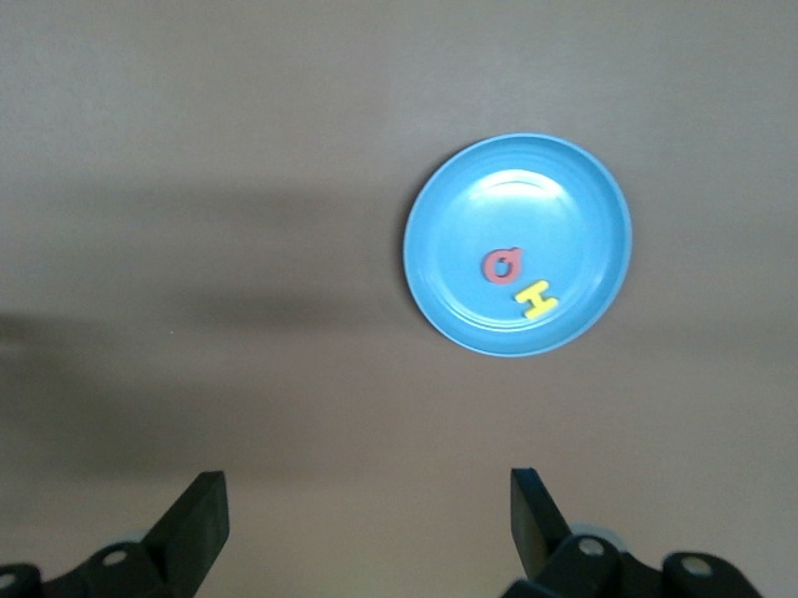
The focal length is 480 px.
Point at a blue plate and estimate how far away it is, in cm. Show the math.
Pixel: (519, 231)
Edges: (404, 244), (630, 244)
Size in the image = 630 - 404 = 226 px
Actual size ≈ 19.6 cm
Distance from the camera = focal length * actual size / size in the image = 480 * 19.6 / 226 = 41.6 cm
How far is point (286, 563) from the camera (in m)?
0.547
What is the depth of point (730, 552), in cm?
55.0
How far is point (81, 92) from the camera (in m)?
0.400
